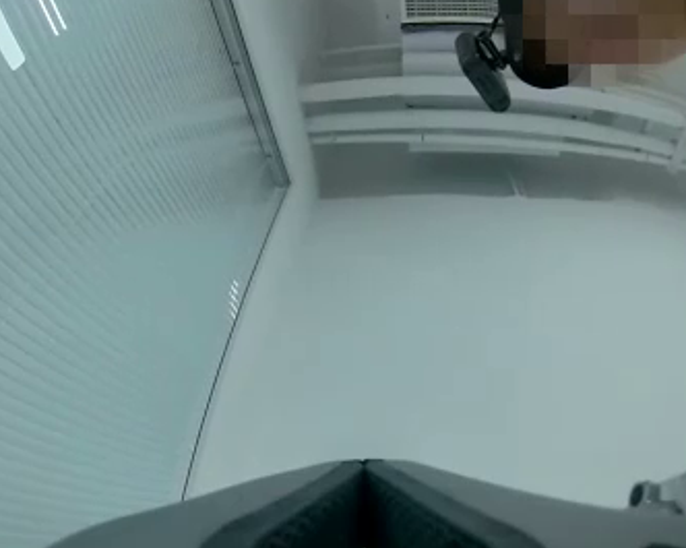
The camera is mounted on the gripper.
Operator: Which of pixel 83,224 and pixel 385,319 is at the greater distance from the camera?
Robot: pixel 385,319
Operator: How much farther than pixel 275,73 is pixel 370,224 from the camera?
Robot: approximately 39.3 cm
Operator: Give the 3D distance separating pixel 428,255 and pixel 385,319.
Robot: approximately 38.7 cm
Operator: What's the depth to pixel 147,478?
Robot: approximately 53.7 cm
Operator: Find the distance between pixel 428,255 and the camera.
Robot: approximately 137.0 cm
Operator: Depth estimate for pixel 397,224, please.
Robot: approximately 153.3 cm
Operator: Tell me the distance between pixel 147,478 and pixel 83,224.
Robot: approximately 54.0 cm
